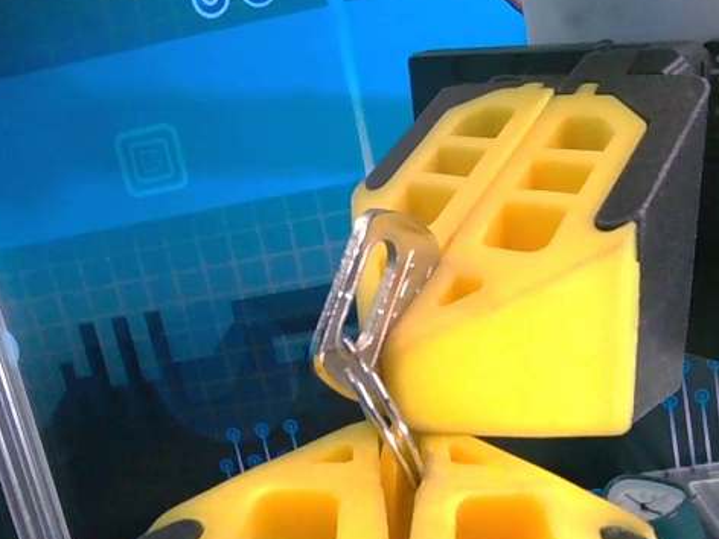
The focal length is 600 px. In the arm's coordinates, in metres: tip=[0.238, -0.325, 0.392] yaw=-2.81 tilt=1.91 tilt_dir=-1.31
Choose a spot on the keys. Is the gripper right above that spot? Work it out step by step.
Keys: pixel (387, 416)
Where the gripper would land: (397, 462)
Gap right in the image ≈ 0.001 m
Gap up in the image ≈ -0.012 m (as if seen from straight overhead; perspective puts the point's pixel above the landing spot)
Image right, in the arm's axes = (cos(yaw), sin(yaw)) = (cos(-2.81), sin(-2.81)) = (-0.946, -0.326)
Image up, in the arm's axes = (-sin(yaw), cos(yaw)) = (0.326, -0.946)
Move = gap right × image right + gap up × image up = 0.001 × (-0.946, -0.326) + (-0.012) × (0.326, -0.946) = (-0.005, 0.011) m
Target = tip + move = (0.238, -0.325) + (-0.005, 0.011) = (0.233, -0.314) m
Distance to move = √((-0.005)² + 0.011²) = 0.012 m
Lined up (within 0.02 m)? 0.012 < 0.02, so yes
